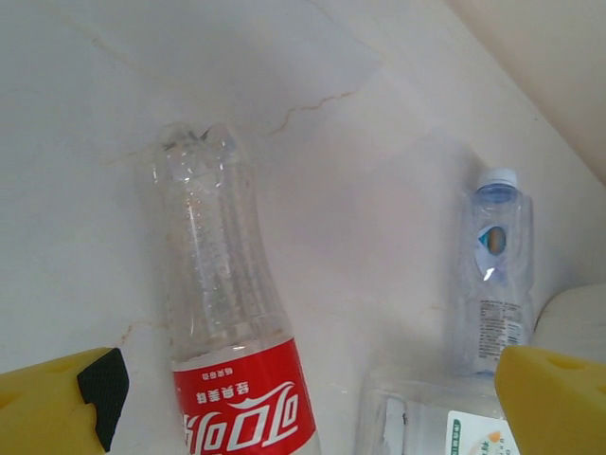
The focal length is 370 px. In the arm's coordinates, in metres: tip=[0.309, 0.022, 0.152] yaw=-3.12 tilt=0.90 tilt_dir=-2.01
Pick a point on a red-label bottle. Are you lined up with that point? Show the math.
Red-label bottle: at (227, 313)
Spot straight below the gripper: (221, 361)
Gap right in the image ≈ 0.003 m
Gap up in the image ≈ 0.020 m
Image right, in the arm's axes = (cos(yaw), sin(yaw)) = (cos(-3.12), sin(-3.12)) = (-1.000, -0.022)
Image up, in the arm's axes = (-sin(yaw), cos(yaw)) = (0.022, -1.000)
Move = gap right × image right + gap up × image up = 0.003 × (-1.000, -0.022) + 0.020 × (0.022, -1.000) = (-0.003, -0.020) m
Goal = tip + move = (0.309, 0.022) + (-0.003, -0.020) = (0.306, 0.002) m
Length of the move = √((-0.003)² + (-0.020)²) = 0.02022 m
Lined up (within 0.02 m)? 0.02022 ≥ 0.02, so no
